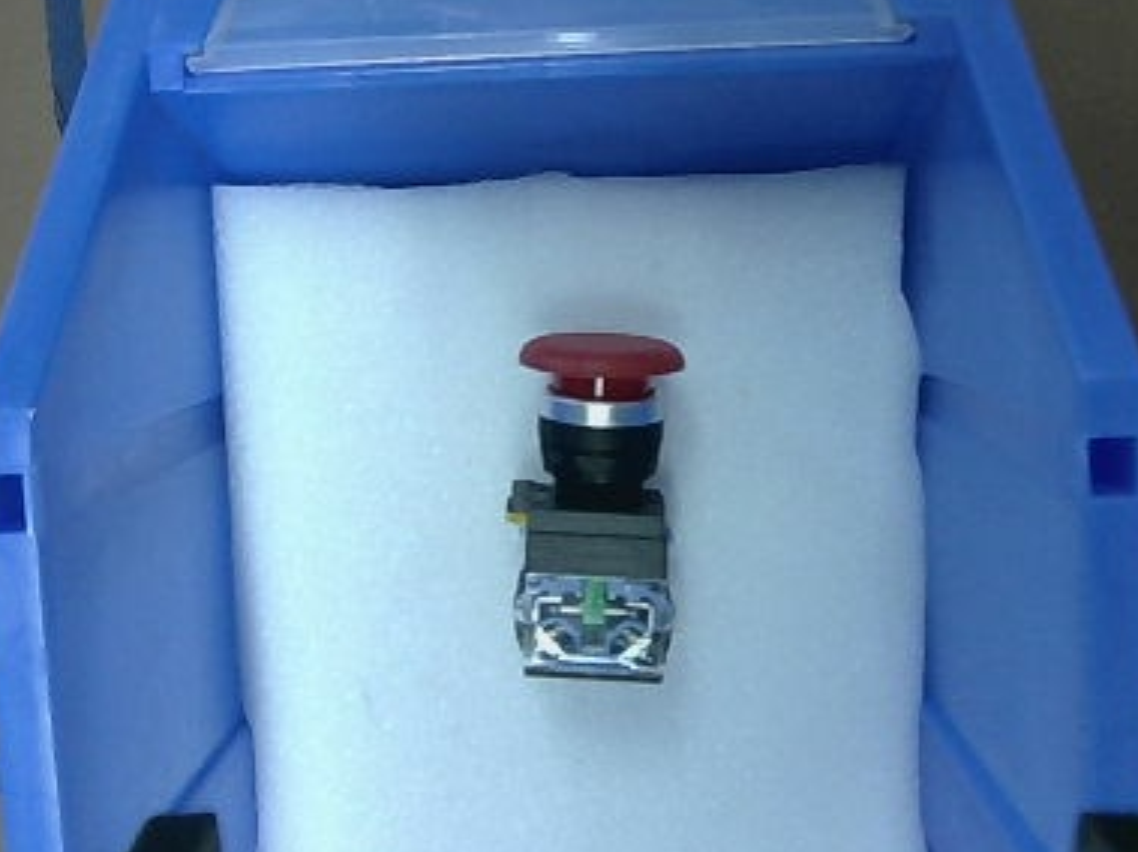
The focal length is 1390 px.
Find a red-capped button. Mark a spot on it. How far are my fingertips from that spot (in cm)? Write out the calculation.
Where the fingertips would meet: pixel (659, 840), depth: about 16.0 cm
Red-capped button: pixel (593, 364), depth: about 30.9 cm
Forward = object depth - fingertip depth = 30.9 - 16.0 = 14.9 cm
Right of the fingertips: about -0.3 cm
Down from the fingertips: about -5.2 cm
Total distance = sqrt(forward^2 + right^2 + down^2) = sqrt(14.9^2 + (-0.3)^2 + (-5.2)^2) = 15.8 cm
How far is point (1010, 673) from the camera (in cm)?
27.7
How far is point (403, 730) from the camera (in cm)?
35.2
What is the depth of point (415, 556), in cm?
34.9
